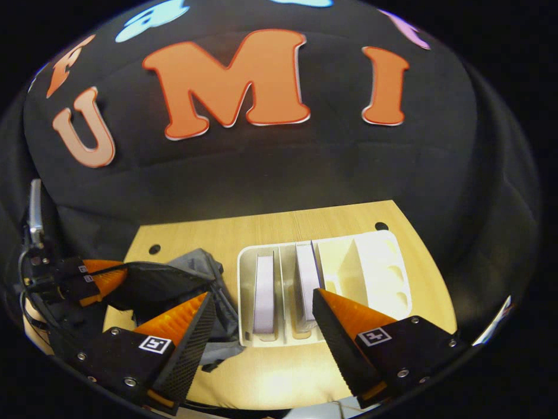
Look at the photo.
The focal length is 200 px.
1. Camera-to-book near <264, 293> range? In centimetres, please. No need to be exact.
26 centimeters or so.
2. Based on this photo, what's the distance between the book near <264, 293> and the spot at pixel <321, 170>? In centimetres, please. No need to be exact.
Just about 45 centimeters.
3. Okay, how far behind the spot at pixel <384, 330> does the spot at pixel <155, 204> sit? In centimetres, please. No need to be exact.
Roughly 47 centimeters farther from the camera.
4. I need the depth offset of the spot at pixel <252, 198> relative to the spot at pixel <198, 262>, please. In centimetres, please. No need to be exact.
It's 11 centimeters farther away.
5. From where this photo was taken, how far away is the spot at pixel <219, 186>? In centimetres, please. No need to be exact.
Estimated at 55 centimeters.
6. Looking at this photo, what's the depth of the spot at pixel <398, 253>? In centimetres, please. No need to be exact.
It's about 35 centimeters away.
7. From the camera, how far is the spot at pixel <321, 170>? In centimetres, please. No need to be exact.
It's roughly 57 centimeters from the lens.
